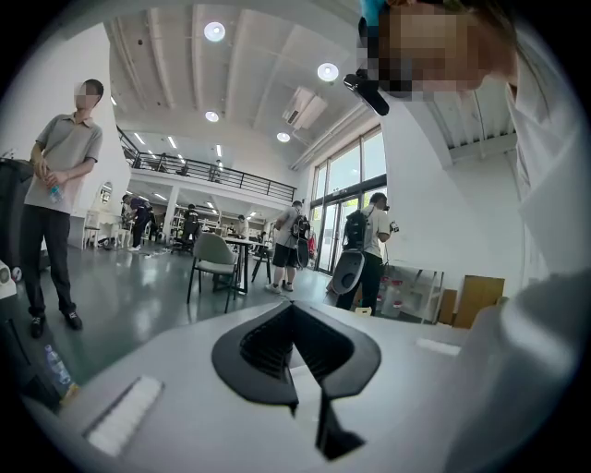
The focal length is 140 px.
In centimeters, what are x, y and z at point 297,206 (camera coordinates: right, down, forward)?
(8.1, -51.6, 249.4)

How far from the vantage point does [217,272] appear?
1.364m

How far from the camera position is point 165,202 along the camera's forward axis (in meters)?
5.595

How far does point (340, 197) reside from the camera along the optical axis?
14.411 feet

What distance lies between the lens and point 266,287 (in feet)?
7.448

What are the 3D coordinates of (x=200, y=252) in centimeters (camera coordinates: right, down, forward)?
(-89.5, 17.3, 120.1)

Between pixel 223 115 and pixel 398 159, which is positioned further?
pixel 223 115

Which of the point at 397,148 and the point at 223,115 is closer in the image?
the point at 397,148

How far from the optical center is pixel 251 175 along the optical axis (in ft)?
19.704

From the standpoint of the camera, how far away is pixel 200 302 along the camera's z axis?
1377mm

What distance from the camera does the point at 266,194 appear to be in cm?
648.7

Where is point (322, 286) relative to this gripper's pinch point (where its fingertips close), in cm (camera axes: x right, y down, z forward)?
(64.5, 110.6, 284.6)

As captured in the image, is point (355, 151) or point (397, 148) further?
point (355, 151)

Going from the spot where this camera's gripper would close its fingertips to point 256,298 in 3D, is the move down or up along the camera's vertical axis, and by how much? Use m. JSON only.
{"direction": "down", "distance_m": 0.851}

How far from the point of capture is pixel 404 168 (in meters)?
2.266

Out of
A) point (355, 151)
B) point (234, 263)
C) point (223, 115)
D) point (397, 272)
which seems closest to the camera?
point (234, 263)

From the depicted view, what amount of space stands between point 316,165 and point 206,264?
6.361 metres

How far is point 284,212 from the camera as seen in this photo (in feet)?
7.541

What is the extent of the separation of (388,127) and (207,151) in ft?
24.486

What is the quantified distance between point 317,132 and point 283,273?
5967 millimetres

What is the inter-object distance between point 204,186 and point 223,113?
3.549 meters

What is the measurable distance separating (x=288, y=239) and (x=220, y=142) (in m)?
6.220

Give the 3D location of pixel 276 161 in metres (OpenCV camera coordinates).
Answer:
(-0.859, -3.781, 6.631)

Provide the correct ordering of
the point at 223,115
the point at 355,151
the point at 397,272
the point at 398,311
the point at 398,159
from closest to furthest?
the point at 398,311
the point at 397,272
the point at 398,159
the point at 355,151
the point at 223,115

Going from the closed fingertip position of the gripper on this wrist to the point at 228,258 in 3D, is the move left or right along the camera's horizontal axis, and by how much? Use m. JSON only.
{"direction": "left", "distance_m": 0.635}

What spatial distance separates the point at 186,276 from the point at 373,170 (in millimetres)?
4995

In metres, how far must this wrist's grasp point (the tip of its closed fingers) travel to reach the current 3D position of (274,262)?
2.265
